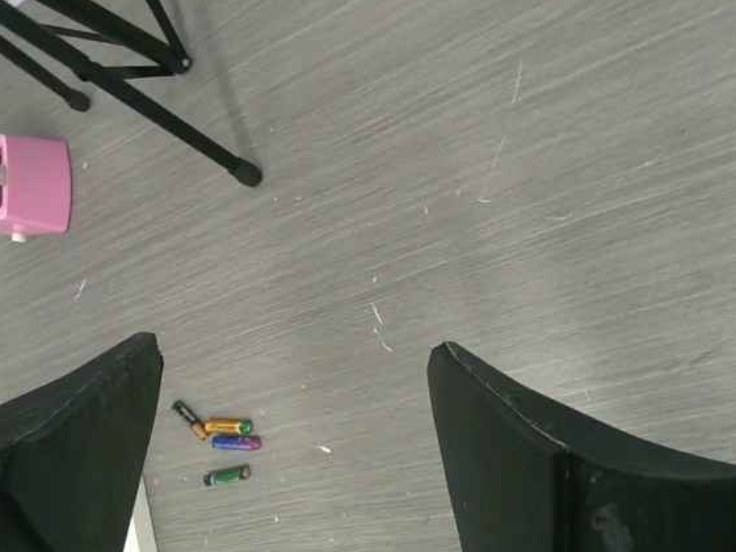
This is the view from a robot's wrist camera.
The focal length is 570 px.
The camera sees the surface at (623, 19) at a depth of 37.5 cm.
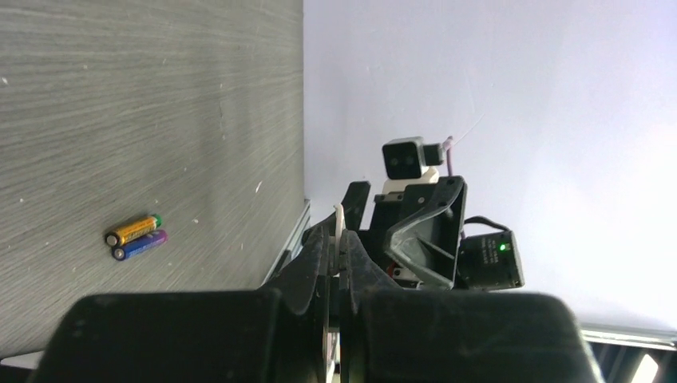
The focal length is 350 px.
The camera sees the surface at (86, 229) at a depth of 19.5 cm.
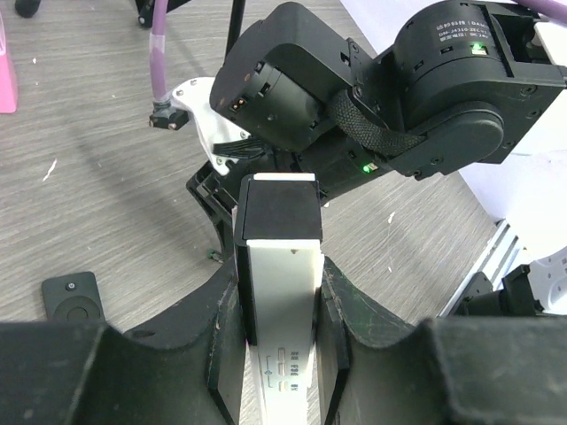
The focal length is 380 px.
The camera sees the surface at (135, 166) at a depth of 39.0 cm.
